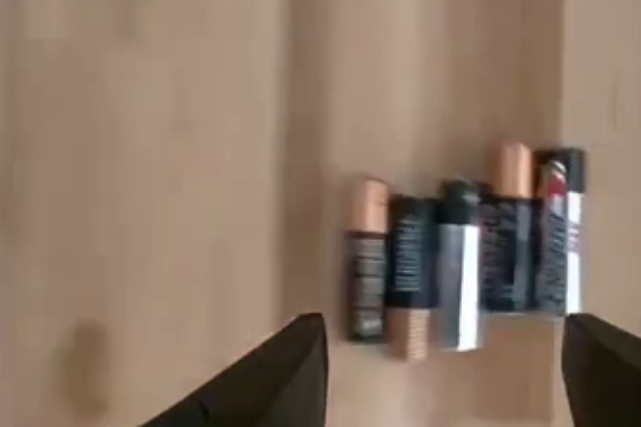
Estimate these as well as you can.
How far from the camera would you say the small dark battery seen at (510, 196) is? Round it. approx. 7 in
Along the viewing direction, how far away is the black-and-copper battery seen at (412, 211)? Round it. approx. 7 in
What's the real length of the black-and-copper battery seen at (412, 211), longest dimension? Round it. approx. 2 in
Exceeds 1 in in width: the black-and-copper battery seen at (412, 211)? no
